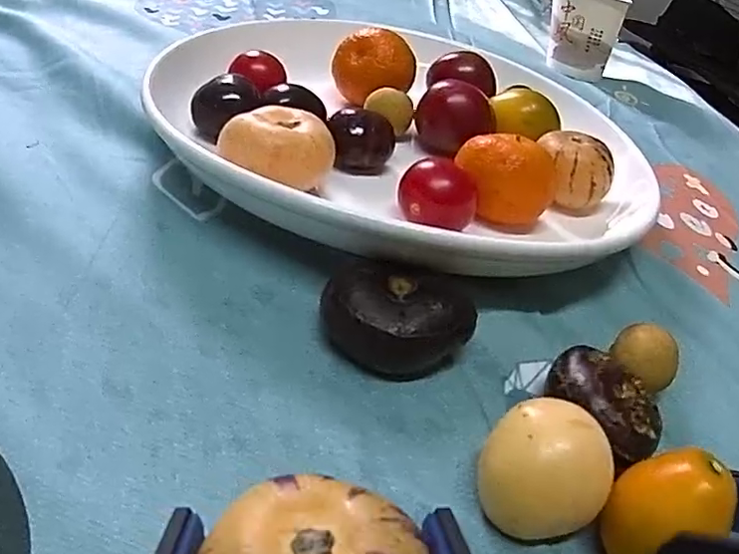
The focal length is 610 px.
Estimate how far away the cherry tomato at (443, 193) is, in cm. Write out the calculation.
Real size ~ 3.1 cm
Opposite edges: (398, 185), (476, 199)
Apparent size = sqrt((476 - 398)**2 + (199 - 185)**2) = 79 px
Distance = focal length * real size / apparent size = 610 * 3.1 / 79 = 23.9 cm
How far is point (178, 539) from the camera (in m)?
0.108
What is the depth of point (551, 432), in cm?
14.8
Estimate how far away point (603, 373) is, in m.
0.174
